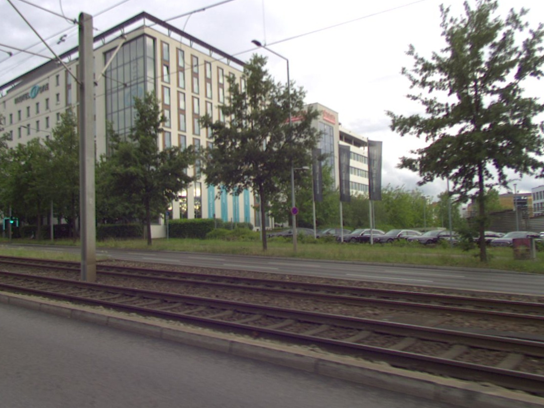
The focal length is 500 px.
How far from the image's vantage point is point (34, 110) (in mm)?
72286

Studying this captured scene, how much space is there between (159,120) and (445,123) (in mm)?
22541

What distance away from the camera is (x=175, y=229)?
186ft

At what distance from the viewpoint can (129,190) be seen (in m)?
36.1

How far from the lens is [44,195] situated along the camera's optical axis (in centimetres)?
4687

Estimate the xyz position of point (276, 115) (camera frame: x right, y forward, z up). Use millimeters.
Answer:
(226, 28135, 4862)

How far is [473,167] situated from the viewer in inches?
917

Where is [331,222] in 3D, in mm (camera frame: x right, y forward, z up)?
(7577, 64582, -2272)

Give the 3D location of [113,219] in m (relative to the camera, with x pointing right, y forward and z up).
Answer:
(-17.73, 54.11, -1.65)

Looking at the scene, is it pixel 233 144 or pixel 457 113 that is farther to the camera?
pixel 233 144

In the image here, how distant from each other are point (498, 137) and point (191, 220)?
1813 inches

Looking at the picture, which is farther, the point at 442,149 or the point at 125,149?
the point at 125,149

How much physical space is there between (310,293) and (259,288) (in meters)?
2.68

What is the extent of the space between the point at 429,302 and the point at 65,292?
808cm

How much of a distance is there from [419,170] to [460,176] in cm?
225

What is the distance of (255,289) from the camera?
1108 centimetres

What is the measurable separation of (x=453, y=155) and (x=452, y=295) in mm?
10980

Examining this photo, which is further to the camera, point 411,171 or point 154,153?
point 154,153

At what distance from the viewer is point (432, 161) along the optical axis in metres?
21.8

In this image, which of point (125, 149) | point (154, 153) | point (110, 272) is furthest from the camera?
point (154, 153)

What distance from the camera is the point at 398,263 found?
23.3 metres

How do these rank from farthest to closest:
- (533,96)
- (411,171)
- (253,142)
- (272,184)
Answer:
(272,184)
(253,142)
(411,171)
(533,96)

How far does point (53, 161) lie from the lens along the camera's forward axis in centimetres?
4627
